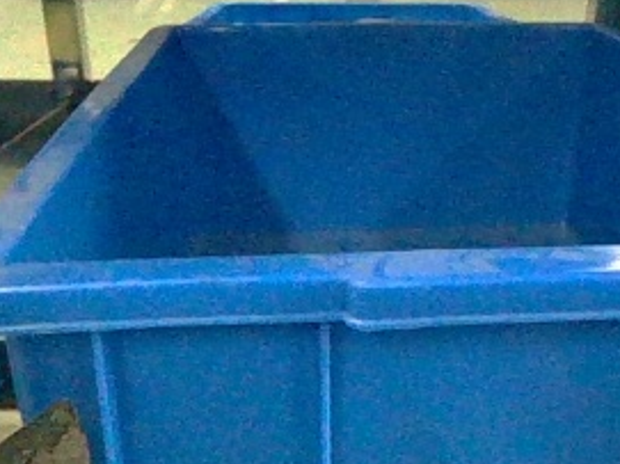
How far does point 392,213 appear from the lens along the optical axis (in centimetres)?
75.2

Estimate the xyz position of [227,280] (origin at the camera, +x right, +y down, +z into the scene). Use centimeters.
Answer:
(-2.2, 1.4, 25.8)

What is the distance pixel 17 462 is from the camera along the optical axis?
0.087 m

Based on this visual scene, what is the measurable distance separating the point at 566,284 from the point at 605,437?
6.7 cm

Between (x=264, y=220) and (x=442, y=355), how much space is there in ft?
1.576

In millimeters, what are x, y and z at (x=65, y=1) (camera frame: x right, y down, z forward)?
(-280, -267, 1076)

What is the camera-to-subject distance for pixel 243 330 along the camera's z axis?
26.8 centimetres

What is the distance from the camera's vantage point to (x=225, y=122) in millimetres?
722

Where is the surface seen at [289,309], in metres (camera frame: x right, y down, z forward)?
(-0.005, 0.022, 0.260)

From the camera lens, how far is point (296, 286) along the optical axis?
0.849 feet

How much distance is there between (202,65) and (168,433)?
18.32 inches

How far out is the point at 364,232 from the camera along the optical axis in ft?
2.458

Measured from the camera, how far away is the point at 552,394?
0.282 m

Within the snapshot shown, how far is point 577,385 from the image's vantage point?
28.0 cm

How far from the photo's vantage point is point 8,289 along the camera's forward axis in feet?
0.845
